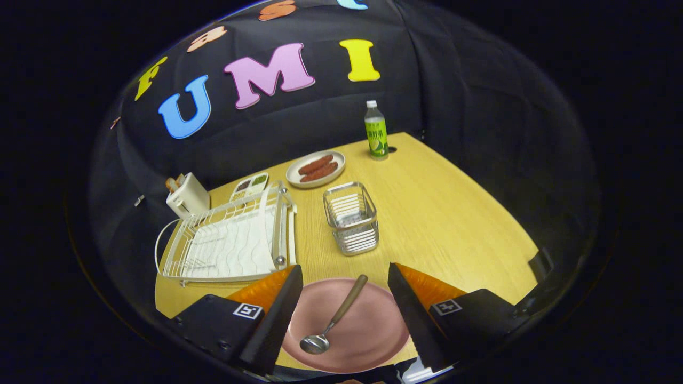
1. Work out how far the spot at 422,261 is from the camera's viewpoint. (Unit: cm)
26
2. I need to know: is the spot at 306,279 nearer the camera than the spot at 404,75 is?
Yes.
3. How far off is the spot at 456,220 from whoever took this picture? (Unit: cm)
30
